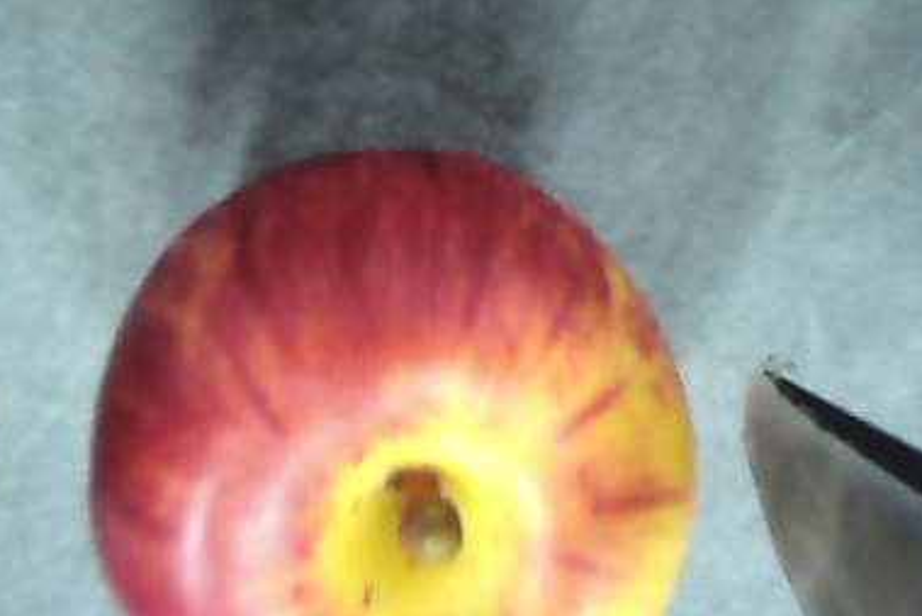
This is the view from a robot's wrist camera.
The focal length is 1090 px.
Could you estimate how far the apple is from the fingertips of the gripper?
[A] 41 mm
[B] 19 mm
[C] 9 mm
=> [B] 19 mm
